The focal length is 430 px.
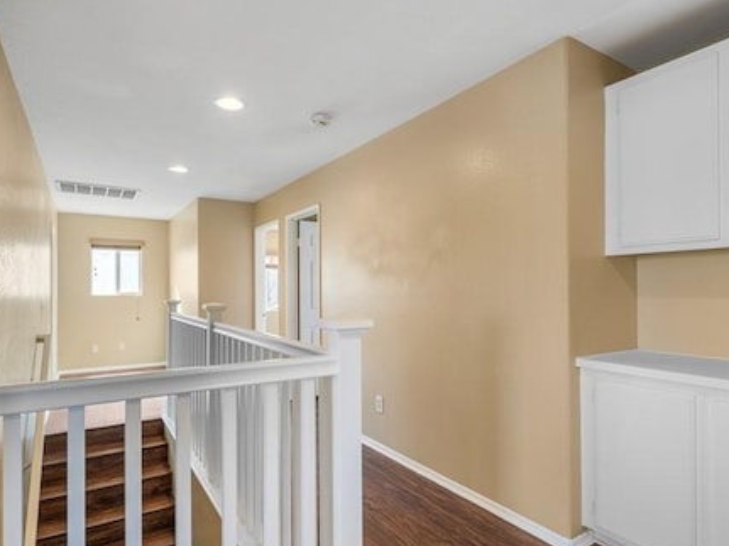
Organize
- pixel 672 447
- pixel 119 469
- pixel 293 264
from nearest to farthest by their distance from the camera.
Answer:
pixel 672 447 < pixel 119 469 < pixel 293 264

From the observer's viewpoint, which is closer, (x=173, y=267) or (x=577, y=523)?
(x=577, y=523)

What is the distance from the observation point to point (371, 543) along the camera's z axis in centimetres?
212

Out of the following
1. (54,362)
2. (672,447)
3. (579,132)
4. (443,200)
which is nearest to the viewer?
(672,447)

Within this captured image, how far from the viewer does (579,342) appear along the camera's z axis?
212 centimetres

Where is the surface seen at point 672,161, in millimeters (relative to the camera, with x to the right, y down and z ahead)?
(1452, -520, 2050)

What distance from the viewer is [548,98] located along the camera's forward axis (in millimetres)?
2216

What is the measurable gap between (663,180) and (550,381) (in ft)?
3.64

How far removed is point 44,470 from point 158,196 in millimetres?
3376

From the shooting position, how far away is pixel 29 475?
2.65 metres

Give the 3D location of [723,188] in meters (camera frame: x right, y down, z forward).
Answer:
(1.56, -0.36, 1.89)

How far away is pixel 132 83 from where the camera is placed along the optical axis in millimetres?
2589

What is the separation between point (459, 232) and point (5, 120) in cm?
252

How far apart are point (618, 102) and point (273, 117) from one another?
2136mm

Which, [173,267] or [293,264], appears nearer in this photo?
[293,264]

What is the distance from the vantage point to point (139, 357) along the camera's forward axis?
707 cm

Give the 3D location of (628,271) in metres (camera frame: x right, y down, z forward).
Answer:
(1.47, 0.00, 2.40)

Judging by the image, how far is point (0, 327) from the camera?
208 centimetres

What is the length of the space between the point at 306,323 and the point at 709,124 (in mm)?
3976

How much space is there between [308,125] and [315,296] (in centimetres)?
214

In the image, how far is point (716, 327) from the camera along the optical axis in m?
2.11

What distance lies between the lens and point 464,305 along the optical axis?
2671 millimetres
